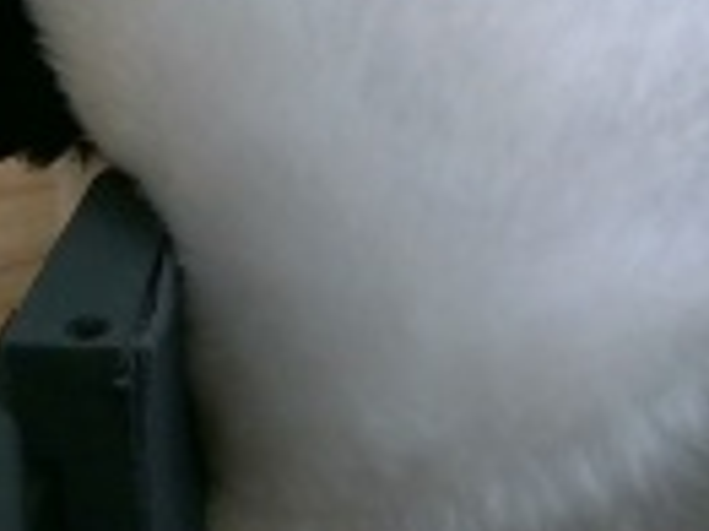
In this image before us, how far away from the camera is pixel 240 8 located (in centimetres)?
8.7

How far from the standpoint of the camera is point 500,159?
84 mm

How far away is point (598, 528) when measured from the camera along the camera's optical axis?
93 mm

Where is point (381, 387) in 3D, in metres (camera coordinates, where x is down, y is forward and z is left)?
(0.009, 0.092, -0.002)

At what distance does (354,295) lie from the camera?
0.297ft

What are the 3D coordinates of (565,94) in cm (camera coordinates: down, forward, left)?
(-1.2, 8.3, -1.5)

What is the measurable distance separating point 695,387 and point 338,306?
2.7cm

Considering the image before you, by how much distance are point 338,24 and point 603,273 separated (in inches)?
1.05

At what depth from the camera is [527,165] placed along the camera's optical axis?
0.275 ft

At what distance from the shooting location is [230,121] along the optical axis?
90 mm

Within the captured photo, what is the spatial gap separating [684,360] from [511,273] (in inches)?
0.58

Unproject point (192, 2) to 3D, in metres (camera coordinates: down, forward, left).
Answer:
(-0.020, 0.088, 0.012)

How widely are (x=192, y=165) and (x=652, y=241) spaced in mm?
35

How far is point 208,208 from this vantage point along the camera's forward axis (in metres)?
0.09

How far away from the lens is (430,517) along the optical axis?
0.09 metres

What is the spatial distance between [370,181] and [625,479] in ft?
0.10

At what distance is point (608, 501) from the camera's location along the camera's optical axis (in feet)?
0.30

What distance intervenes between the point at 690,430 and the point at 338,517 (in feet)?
0.10
